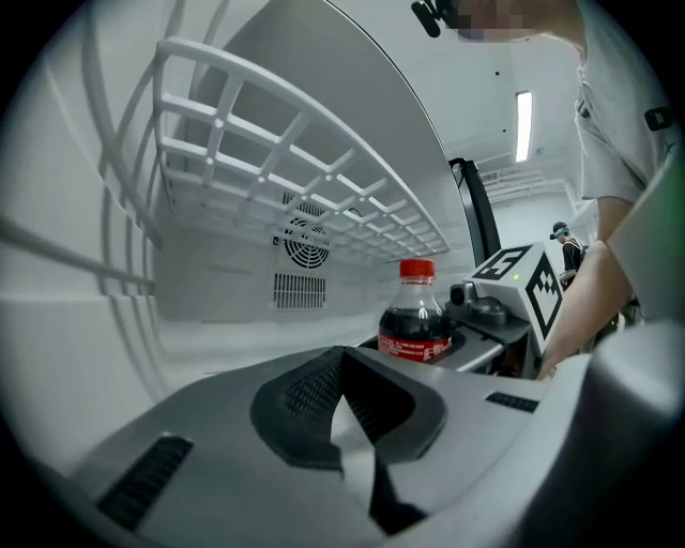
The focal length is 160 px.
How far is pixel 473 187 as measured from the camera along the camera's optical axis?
0.24 m

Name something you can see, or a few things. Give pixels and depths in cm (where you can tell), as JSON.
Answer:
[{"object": "white wire shelf", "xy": [322, 183]}, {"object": "bottle", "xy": [416, 322], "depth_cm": 11.2}]

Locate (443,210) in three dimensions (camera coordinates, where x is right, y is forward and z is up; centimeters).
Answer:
(18.8, 26.0, 11.7)

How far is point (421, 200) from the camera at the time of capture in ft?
0.94

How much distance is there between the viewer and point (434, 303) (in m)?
0.12

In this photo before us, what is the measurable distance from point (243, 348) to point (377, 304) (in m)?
0.27

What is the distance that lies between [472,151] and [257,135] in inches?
138.81

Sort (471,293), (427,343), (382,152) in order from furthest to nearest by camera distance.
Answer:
(382,152)
(471,293)
(427,343)

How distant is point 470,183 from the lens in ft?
0.79

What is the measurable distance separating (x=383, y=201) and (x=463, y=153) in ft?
10.45

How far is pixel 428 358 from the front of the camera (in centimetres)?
10.2

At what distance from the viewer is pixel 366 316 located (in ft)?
1.12

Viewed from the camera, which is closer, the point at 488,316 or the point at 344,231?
the point at 488,316

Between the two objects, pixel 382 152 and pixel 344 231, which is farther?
pixel 382 152

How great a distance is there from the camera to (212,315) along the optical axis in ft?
0.49

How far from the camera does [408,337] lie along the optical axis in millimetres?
112

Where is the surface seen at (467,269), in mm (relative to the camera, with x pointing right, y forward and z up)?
(212, 235, 7)

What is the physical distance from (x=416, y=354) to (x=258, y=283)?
191 mm
